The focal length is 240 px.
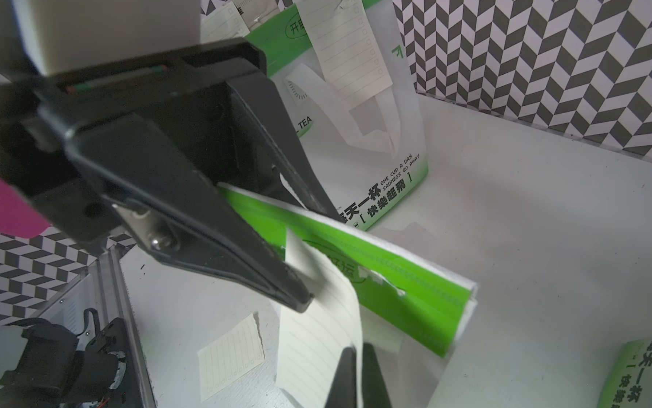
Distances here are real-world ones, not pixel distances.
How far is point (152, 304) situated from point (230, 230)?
49.8cm

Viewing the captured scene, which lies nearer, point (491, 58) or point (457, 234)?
point (457, 234)

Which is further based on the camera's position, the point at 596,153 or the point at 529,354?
the point at 596,153

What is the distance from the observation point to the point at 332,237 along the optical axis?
94mm

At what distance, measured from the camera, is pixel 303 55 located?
250mm

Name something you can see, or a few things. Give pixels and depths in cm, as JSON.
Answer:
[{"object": "receipt", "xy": [349, 43], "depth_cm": 25.9}]

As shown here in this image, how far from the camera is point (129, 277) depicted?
522mm

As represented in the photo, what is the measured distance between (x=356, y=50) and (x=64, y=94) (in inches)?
9.64

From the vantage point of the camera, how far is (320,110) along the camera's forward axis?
0.884 feet

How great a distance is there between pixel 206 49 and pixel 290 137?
5.2 centimetres

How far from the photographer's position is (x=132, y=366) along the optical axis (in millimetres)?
399

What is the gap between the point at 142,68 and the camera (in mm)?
93

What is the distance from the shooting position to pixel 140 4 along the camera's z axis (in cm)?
9.3

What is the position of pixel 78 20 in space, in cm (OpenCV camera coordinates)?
(-7.4, -5.1, 8.1)

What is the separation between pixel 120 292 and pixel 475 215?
26.31 inches

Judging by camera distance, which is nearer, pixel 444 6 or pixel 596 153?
pixel 596 153

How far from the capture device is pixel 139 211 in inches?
3.93

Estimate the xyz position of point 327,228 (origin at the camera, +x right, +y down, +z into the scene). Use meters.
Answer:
(0.001, 0.009, 0.093)
